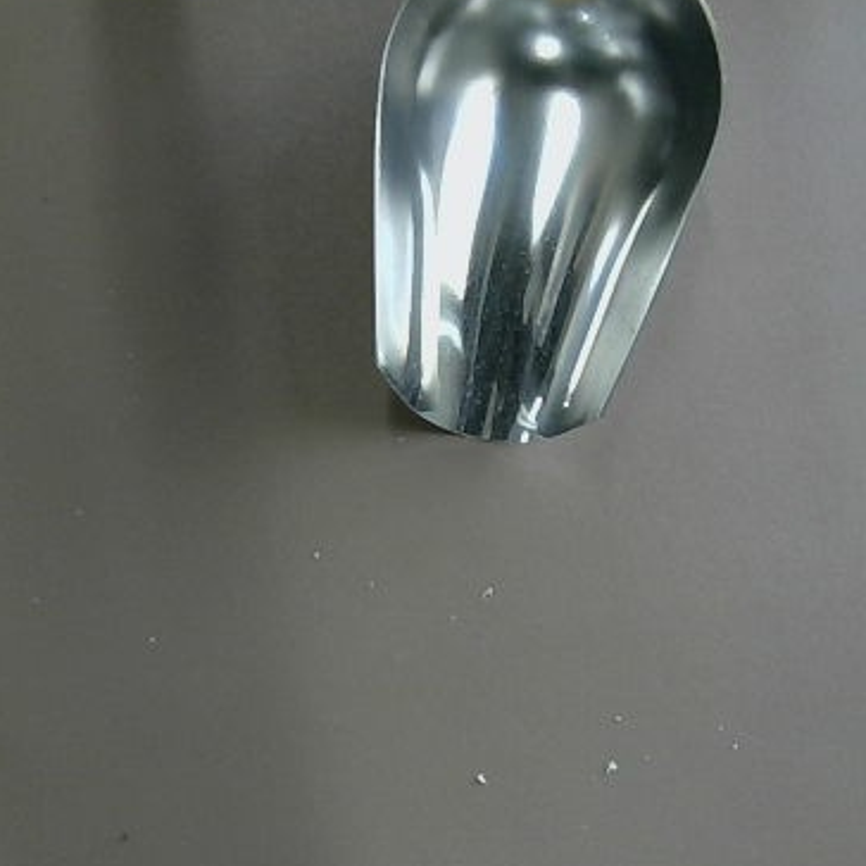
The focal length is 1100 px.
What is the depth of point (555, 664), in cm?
33.5
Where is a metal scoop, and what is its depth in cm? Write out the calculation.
Location: (546, 201)
Endpoints: (374, 148), (712, 148)
Apparent size = 712 - 374 = 338 px
Physical size ≈ 9.6 cm
Depth = focal length · physical size / apparent size = 1100 · 9.6 / 338 = 31.2 cm
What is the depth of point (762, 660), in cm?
33.8
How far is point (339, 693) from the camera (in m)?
0.331
